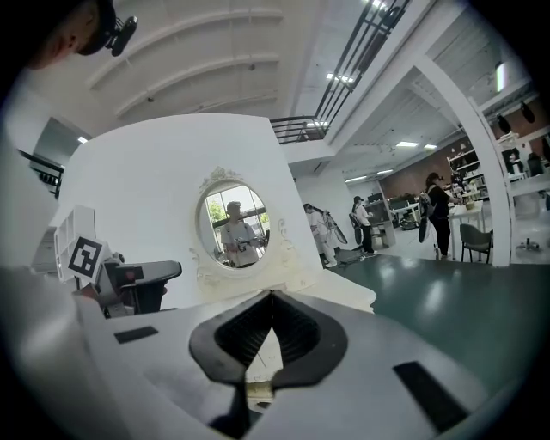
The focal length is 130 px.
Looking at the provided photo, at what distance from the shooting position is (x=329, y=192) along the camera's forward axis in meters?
3.666

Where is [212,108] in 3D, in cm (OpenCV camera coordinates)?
(-203.4, -372.0, 316.9)

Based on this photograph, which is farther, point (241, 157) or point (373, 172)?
point (373, 172)

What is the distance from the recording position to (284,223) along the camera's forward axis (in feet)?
2.570

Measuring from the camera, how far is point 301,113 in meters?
3.581

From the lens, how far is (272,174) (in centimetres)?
82.5

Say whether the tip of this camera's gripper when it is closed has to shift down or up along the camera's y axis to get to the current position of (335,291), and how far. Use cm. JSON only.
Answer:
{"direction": "down", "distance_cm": 25.4}

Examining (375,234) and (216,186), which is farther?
(375,234)

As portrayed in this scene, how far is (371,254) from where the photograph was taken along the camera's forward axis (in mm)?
2528

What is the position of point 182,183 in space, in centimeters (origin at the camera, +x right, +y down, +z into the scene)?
(-60.7, -26.0, 72.7)

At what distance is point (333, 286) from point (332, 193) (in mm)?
3616

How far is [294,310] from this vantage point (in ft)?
0.248

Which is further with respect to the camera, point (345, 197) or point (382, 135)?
point (345, 197)

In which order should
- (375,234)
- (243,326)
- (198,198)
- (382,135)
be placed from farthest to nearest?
(375,234)
(382,135)
(198,198)
(243,326)

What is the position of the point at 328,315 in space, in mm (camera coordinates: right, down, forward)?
(31, 53, 62)

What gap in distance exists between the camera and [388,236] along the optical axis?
2733mm

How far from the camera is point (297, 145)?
7.937ft

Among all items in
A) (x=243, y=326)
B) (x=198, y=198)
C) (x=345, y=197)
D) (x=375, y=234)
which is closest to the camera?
(x=243, y=326)

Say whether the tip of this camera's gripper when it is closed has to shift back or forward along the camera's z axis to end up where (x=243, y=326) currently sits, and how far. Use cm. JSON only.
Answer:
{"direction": "back", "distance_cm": 3.7}

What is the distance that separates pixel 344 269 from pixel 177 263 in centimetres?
284.0

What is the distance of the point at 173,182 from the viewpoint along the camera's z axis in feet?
2.359

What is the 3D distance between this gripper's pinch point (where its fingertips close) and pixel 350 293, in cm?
52.8

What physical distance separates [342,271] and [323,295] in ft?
7.356

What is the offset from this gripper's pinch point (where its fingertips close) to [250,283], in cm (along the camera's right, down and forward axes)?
(-13.9, 30.2, 61.3)

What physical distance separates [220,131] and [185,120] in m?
0.394

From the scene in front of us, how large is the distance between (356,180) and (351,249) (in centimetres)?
239.1

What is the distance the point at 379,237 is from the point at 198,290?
4.101 metres
